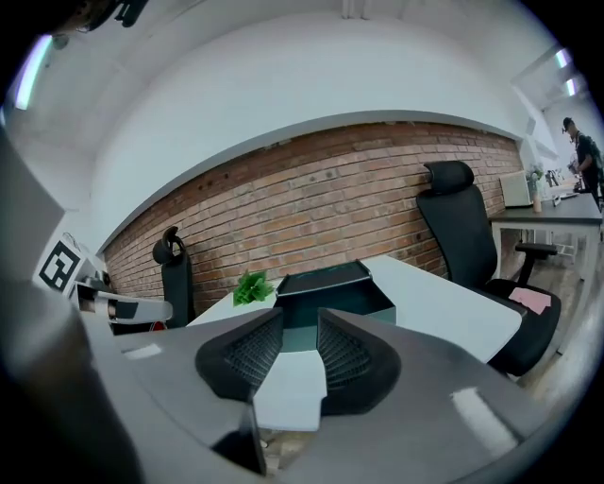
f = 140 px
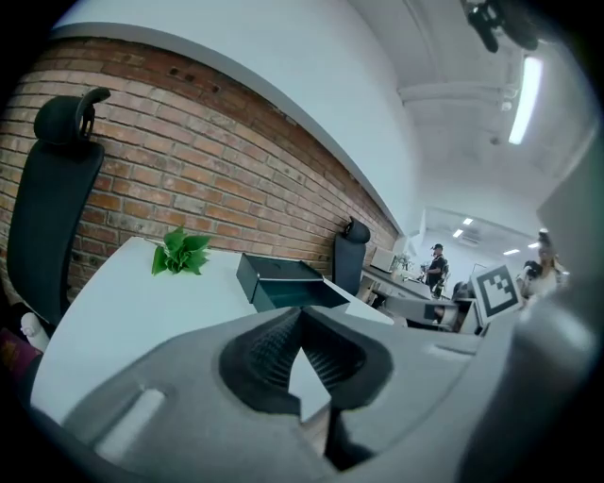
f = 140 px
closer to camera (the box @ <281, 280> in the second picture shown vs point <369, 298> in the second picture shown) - the box @ <281, 280> in the second picture shown
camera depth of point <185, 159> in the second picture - 379 mm
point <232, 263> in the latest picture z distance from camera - 491 mm
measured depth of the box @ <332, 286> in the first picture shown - 323 mm
